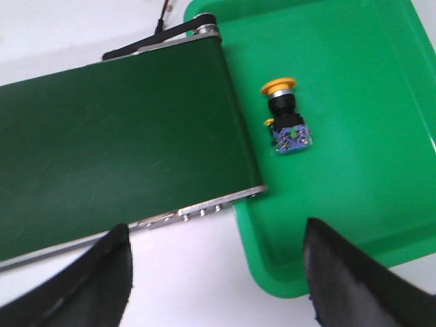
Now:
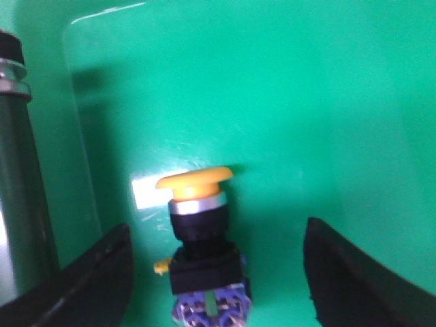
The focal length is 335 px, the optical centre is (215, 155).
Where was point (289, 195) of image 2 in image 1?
[315, 100]
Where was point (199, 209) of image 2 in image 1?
[282, 94]
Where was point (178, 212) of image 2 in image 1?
[273, 97]
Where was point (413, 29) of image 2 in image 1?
[359, 28]
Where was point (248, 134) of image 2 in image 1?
[292, 75]
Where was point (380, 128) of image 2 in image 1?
[352, 69]
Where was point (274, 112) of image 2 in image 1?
[303, 64]
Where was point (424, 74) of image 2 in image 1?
[367, 46]
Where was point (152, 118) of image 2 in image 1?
[245, 70]
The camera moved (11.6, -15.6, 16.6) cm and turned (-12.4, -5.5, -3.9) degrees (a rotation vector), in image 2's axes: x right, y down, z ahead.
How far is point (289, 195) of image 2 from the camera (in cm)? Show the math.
Same point in image 1: (315, 100)
Lens distortion: small
Corrected for the turn = (315, 100) rotated by (12.4, 5.5, 3.9) degrees = (365, 27)
Parallax in y = 27 − 195 = -168 px
Pixels from centre = 27 − 155 = -128 px
Depth = (focal length × move down − pixels from centre × move ahead) / parallax = (335 × (-15.6) − (-128) × 16.6) / (-168) = (-5226 − (-2124.8)) / (-168) = -3101.2 / (-168) = 18.5 cm
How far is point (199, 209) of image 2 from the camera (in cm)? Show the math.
Same point in image 1: (282, 94)
Lens distortion: small
Corrected for the turn = (282, 94) rotated by (12.4, 5.5, 3.9) degrees = (329, 18)
Parallax in y = 18 − 209 = -191 px
Pixels from centre = 18 − 155 = -137 px
Depth = (focal length × move down − pixels from centre × move ahead) / parallax = (335 × (-15.6) − (-137) × 16.6) / (-191) = (-5226 − (-2274.2)) / (-191) = -2951.8 / (-191) = 15.5 cm
